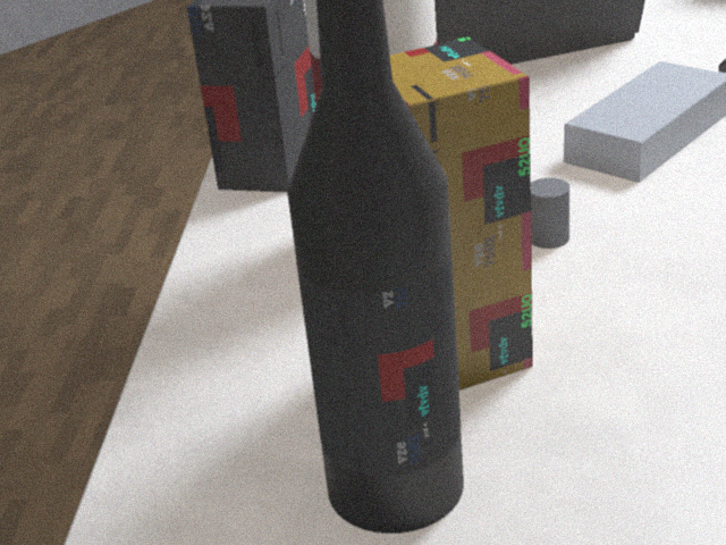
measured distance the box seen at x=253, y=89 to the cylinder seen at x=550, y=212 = 10.1 inches
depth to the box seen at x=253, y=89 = 35.9 inches
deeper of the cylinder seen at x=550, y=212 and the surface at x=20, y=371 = the surface at x=20, y=371
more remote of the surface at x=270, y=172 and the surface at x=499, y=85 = the surface at x=270, y=172
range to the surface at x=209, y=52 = 35.6 inches
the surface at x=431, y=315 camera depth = 21.6 inches
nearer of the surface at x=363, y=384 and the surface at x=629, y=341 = the surface at x=363, y=384
